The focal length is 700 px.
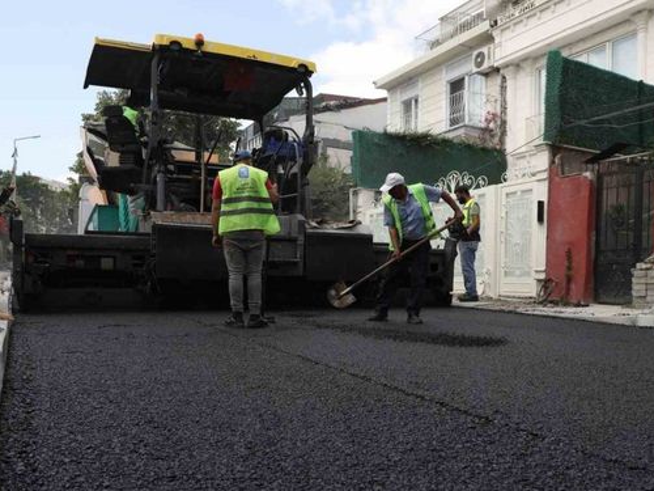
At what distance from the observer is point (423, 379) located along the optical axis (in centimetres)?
337

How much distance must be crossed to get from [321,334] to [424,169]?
26.8 feet

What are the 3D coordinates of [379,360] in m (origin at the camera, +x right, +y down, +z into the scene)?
(0.29, 0.64, 3.89)

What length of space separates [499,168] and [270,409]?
11587mm

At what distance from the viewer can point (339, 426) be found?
251 cm

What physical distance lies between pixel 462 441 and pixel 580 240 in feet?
24.4

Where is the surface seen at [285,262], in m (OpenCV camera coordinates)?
(-0.39, 0.16, 6.57)

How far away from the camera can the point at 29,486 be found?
6.08 feet

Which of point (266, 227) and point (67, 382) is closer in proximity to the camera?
point (67, 382)

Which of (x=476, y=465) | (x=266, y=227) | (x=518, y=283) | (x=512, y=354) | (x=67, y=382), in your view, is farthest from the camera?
(x=518, y=283)

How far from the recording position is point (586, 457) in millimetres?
2169

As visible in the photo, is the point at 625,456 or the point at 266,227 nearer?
the point at 625,456

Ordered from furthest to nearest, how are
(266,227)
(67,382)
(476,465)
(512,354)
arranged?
1. (266,227)
2. (512,354)
3. (67,382)
4. (476,465)

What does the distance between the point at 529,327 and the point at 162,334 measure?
10.1 feet

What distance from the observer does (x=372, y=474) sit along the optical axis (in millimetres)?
2013

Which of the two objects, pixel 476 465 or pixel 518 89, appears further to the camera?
pixel 518 89

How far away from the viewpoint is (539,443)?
231cm

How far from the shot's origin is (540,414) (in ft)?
8.84

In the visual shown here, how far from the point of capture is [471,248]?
9.20 meters

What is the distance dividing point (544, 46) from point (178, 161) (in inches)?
352

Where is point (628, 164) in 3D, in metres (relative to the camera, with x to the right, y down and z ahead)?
(3.96, -1.07, 9.25)

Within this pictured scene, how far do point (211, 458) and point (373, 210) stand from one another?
11.2 metres

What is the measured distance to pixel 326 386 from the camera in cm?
316
